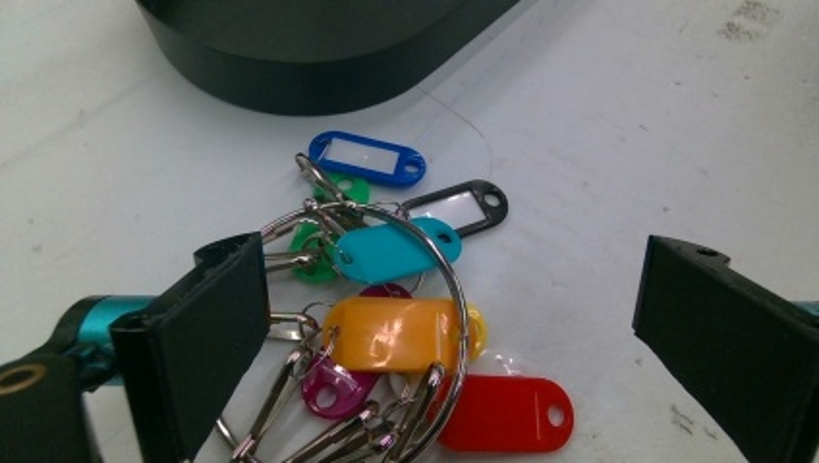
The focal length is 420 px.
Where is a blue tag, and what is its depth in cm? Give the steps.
Position in the image: (373, 159)
Edges: (310, 144), (424, 173)
Span in pixels = √((424 − 310)² + (173 − 144)²) = 118 px
Real span ≈ 4.9 cm
Distance from the camera = focal length × real span ÷ span in pixels = 420 × 4.9 ÷ 118 = 17.4 cm
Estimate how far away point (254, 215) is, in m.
0.161
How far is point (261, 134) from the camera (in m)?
0.178
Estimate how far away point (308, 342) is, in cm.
13.2
